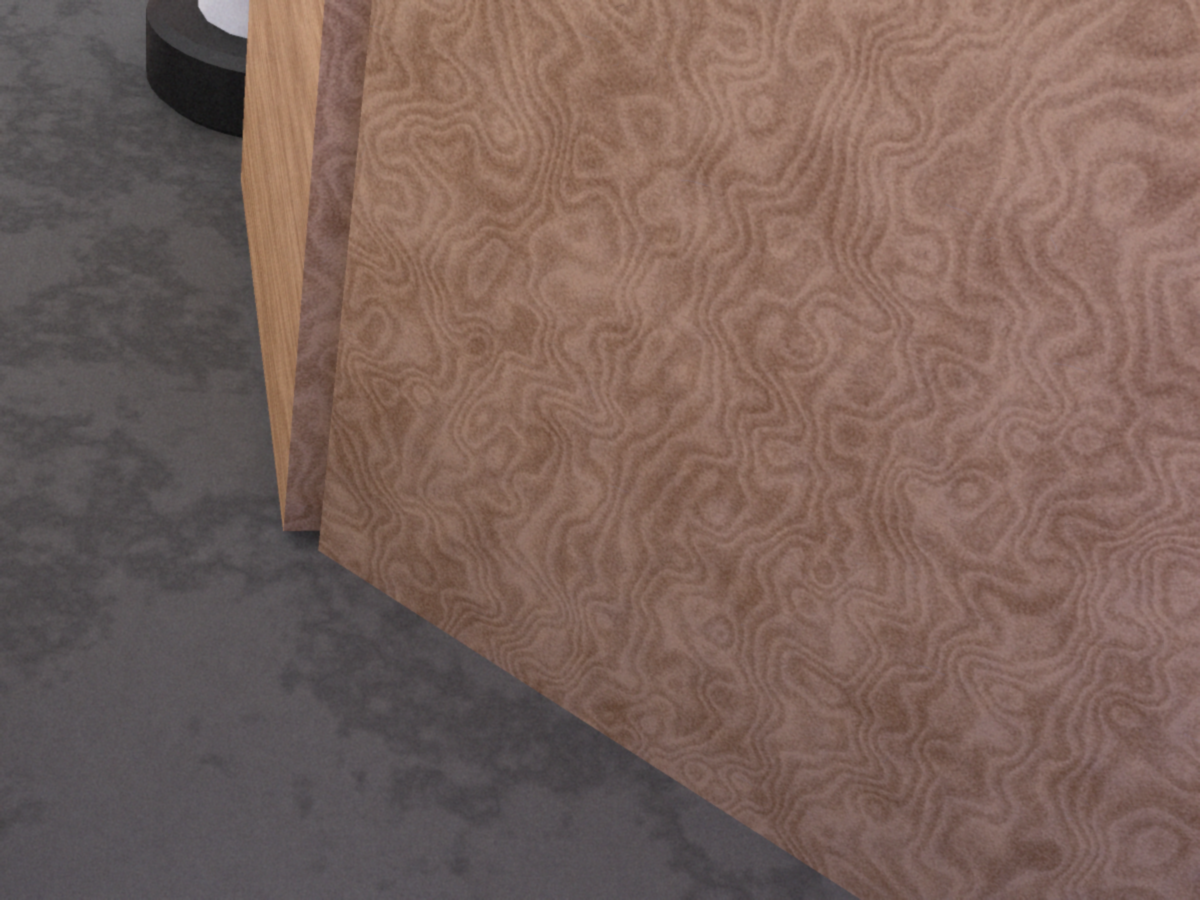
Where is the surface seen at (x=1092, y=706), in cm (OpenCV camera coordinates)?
(10.5, 5.5, 33.7)

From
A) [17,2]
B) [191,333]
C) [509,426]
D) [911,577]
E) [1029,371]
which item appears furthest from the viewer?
[17,2]

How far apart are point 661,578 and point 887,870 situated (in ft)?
0.303

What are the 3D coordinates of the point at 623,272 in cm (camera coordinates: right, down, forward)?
(0.5, -4.0, 35.4)

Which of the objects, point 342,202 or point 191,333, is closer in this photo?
point 342,202

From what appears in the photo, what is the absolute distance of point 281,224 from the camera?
1.513ft

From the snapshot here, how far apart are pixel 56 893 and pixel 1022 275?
25.5 cm

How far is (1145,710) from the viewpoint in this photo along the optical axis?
1.084 feet

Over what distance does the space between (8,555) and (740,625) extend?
0.683 ft

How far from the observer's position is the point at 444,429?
411 millimetres

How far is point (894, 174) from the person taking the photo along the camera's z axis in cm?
30.6

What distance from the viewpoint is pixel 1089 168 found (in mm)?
284

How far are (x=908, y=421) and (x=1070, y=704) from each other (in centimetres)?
7.2

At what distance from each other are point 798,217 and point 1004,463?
0.065 m

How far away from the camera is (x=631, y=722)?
423 millimetres

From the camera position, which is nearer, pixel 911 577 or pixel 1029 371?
pixel 1029 371

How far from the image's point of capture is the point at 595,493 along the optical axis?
391 mm

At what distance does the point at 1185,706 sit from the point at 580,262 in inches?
6.33

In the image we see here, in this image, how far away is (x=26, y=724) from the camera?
400 millimetres

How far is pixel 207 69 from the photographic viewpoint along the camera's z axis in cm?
61.9

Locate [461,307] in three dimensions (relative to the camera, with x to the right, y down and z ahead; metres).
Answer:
(-0.034, -0.035, 0.388)

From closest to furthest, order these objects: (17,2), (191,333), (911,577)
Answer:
1. (911,577)
2. (191,333)
3. (17,2)
